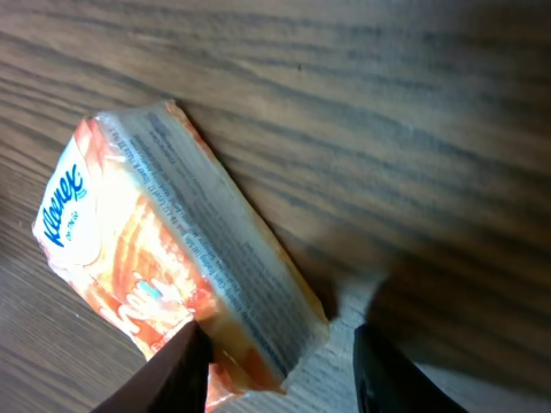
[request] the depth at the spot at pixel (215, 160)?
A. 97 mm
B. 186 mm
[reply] A
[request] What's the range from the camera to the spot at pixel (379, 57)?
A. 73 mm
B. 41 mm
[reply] A
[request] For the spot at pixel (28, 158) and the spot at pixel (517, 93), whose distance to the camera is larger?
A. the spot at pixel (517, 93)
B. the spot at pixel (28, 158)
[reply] B
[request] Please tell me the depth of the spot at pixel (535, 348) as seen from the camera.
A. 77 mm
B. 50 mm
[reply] A
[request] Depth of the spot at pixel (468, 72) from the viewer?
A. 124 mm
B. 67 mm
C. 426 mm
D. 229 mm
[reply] B
